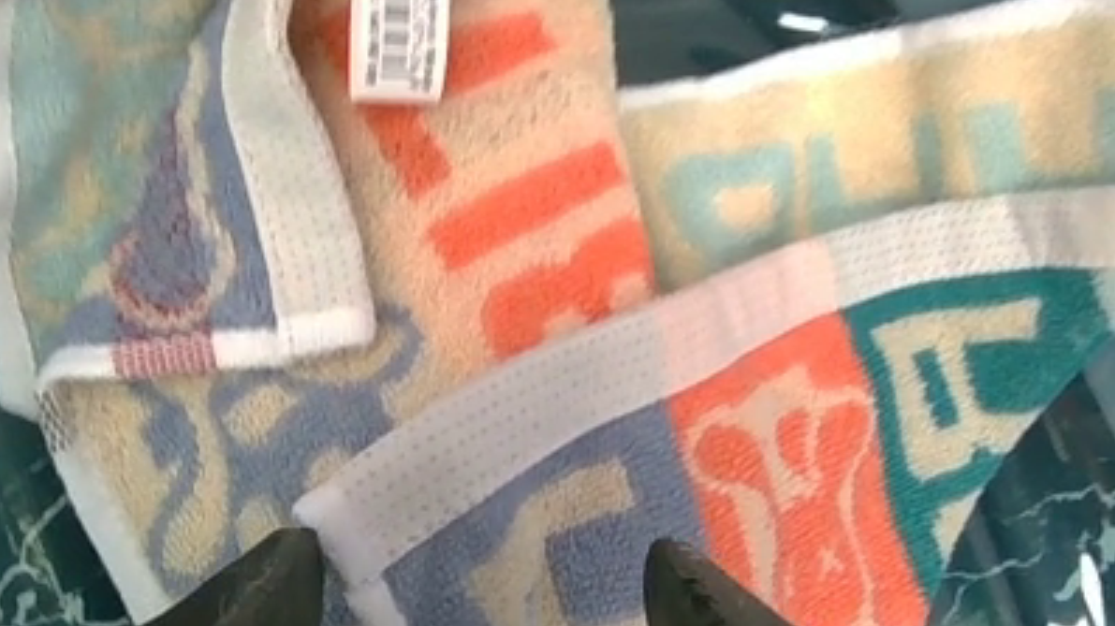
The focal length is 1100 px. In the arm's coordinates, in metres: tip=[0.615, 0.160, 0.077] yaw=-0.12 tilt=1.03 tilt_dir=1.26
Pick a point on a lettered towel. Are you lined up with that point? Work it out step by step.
Lettered towel: pixel (520, 481)
Spot straight below the gripper: (455, 575)
Offset right in the picture ~ 0.010 m
Offset up in the picture ~ 0.014 m
Picture right, in the arm's axes = (cos(yaw), sin(yaw)) = (cos(-0.12), sin(-0.12)) = (0.993, -0.120)
Picture up, in the arm's axes = (-sin(yaw), cos(yaw)) = (0.120, 0.993)
Move = offset right * picture right + offset up * picture up = 0.010 * (0.993, -0.120) + 0.014 * (0.120, 0.993) = (0.012, 0.013) m
New position = tip + move = (0.615, 0.160) + (0.012, 0.013) = (0.627, 0.173) m
Distance to move = sqrt(0.012**2 + 0.013**2) = 0.018 m
Lined up (within 0.02 m)? 0.018 < 0.02, so yes
